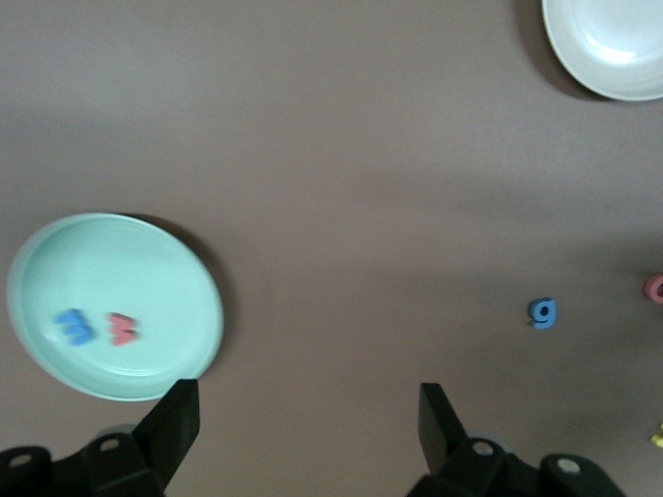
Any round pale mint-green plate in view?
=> Yep.
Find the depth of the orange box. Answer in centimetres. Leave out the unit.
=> No orange box in view.
